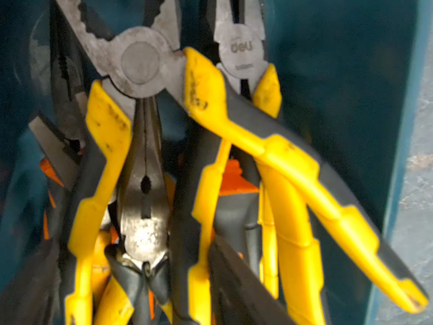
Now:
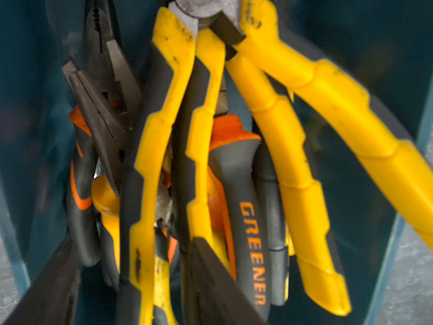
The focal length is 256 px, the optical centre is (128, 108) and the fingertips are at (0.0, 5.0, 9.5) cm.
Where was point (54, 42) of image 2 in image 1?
[26, 93]
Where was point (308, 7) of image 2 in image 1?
[281, 53]
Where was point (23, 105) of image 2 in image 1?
out of view
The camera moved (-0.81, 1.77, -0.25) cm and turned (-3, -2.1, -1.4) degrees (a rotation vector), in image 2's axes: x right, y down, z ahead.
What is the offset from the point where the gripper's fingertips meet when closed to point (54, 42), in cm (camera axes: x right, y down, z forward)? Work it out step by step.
Match in image 1: (26, 93)
Lens distortion: small, but non-square pixels can throw off triangulation
Estimated depth ~ 13.2 cm
Right of the camera ~ -3.8 cm
Down from the camera ~ -3.2 cm
Offset = (right, down, depth) - fingertips = (-3.8, -3.2, 13.2) - (0.0, 5.0, 9.5) = (-3.8, -8.2, 3.7) cm
Between the fingers? no
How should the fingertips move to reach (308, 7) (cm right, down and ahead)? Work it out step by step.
Match in image 1: (281, 53)
Lens distortion: small
With the camera's turn undone = (281, 53) rotated by (3, 2.1, 1.4) degrees = (298, 41)
Disparity in y = 41 - 7 = 34 px
Pixels from centre = 41 - 108 = -67 px
Depth = (focal length * move down - pixels from centre * move ahead) / disparity = (256 * 1.77 - (-67) * (-0.25)) / 34 = (453.12 - 16.75) / 34 = 436.37 / 34 = 12.8 cm
Right of the camera ~ 9.0 cm
Down from the camera ~ -4.7 cm
Offset = (right, down, depth) - fingertips = (9.0, -4.7, 12.8) - (0.0, 5.0, 9.5) = (9.0, -9.7, 3.3) cm
Between the fingers? no
